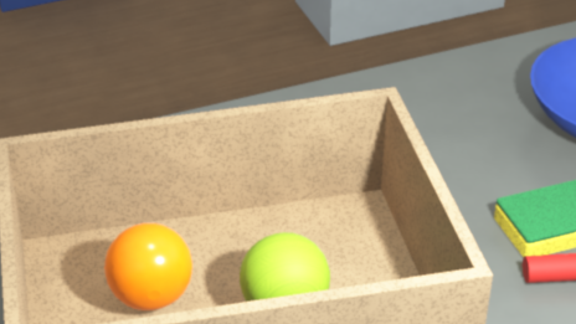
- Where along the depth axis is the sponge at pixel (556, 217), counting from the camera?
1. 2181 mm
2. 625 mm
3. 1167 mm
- 3.
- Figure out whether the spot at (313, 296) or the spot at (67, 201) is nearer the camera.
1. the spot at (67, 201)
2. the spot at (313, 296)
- 2.
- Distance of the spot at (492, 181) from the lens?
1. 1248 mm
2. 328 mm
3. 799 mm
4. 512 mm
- 1.
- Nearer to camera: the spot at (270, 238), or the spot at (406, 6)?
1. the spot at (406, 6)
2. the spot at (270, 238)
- 2.
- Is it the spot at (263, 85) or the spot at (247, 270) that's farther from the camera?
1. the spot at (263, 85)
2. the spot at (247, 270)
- 1.
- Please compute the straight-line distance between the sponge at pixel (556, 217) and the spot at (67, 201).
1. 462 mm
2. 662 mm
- 1.
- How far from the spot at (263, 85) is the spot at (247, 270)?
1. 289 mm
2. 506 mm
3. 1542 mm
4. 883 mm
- 3.
